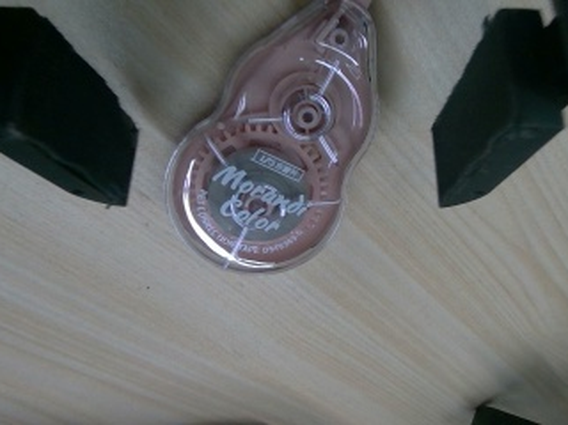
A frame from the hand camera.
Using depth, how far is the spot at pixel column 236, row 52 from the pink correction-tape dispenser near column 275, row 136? Approximately 25 mm.
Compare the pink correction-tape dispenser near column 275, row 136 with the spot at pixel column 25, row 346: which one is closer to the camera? The pink correction-tape dispenser near column 275, row 136.
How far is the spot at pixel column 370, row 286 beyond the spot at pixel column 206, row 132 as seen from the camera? Approximately 40 mm.
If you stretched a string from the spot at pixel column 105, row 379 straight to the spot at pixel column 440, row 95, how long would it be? Approximately 165 mm.
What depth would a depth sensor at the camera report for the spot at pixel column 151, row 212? Approximately 127 mm.
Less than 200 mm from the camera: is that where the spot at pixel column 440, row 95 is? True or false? True.
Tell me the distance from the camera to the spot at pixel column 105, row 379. Approximately 162 mm.
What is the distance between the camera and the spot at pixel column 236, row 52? Approximately 106 mm.
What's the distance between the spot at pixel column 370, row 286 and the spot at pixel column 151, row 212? Approximately 83 mm.
